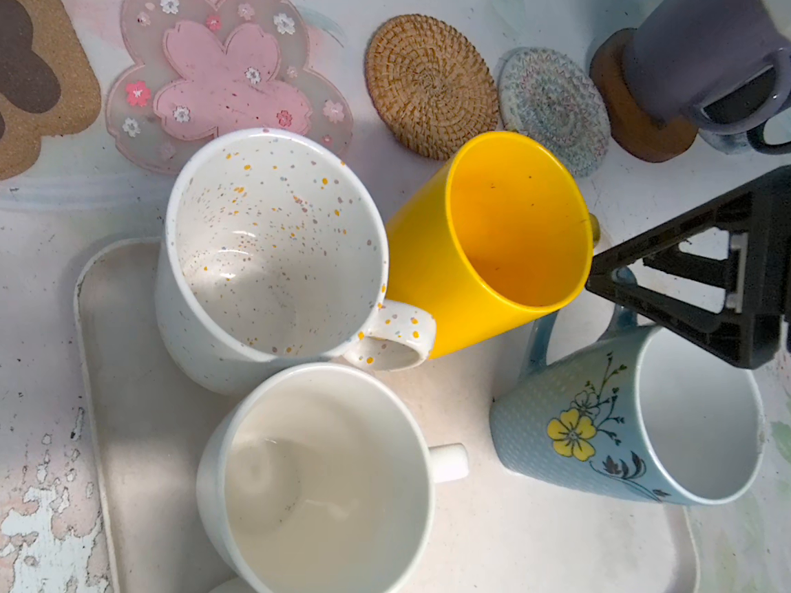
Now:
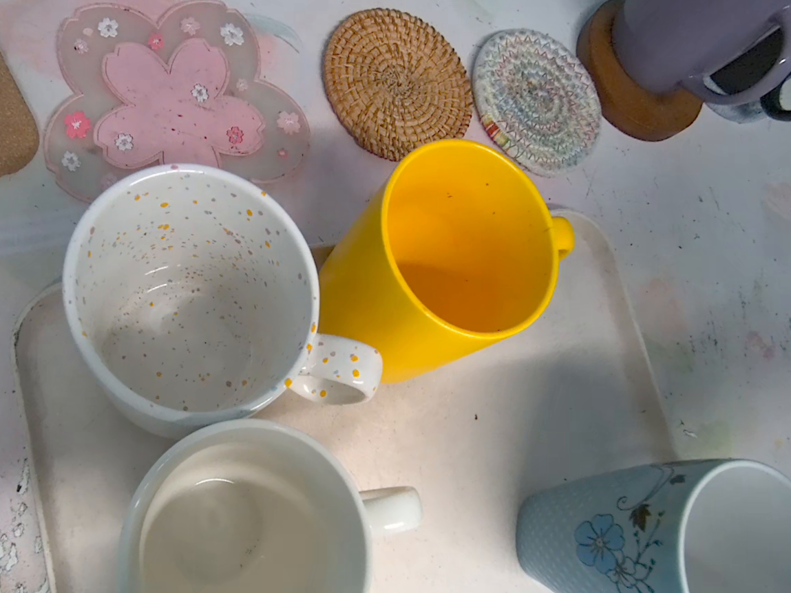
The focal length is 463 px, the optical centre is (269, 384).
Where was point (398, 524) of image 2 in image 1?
[444, 477]
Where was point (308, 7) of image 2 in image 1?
[354, 6]
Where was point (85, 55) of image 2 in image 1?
[147, 28]
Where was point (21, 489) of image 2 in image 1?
[75, 436]
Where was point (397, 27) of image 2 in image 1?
[434, 33]
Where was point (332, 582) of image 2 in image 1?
[390, 522]
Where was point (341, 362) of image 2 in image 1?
[403, 324]
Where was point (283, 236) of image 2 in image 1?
[357, 205]
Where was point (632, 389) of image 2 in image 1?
hidden
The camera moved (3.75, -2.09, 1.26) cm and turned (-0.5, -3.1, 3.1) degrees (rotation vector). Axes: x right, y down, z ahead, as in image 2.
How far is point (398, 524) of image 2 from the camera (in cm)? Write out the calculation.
Same point in image 1: (444, 477)
Lens distortion: small, but non-square pixels can throw off triangulation
Depth by eye ≈ 16.9 cm
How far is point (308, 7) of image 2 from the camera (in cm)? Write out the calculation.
Same point in image 1: (354, 6)
Lens distortion: small, but non-square pixels can throw off triangulation
Depth by eye ≈ 30.6 cm
